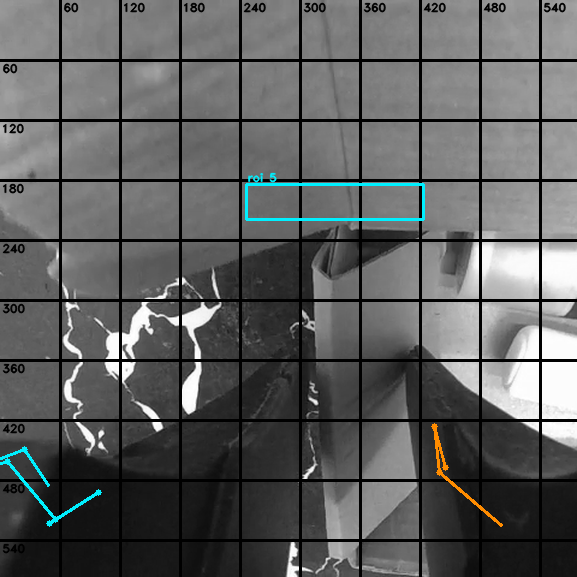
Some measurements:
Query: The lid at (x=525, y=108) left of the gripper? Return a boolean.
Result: false
